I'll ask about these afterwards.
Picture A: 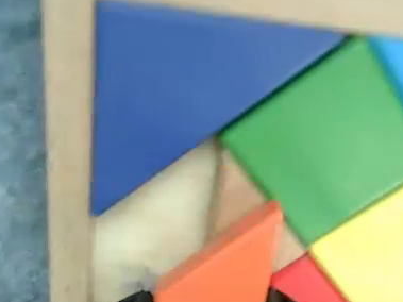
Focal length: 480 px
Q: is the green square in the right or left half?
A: Right.
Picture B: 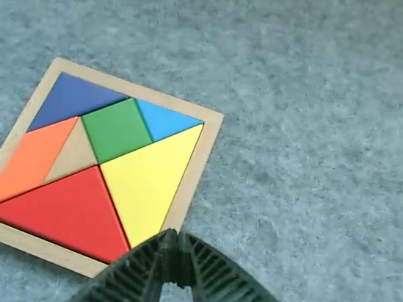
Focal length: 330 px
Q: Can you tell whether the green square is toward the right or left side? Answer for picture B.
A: Left.
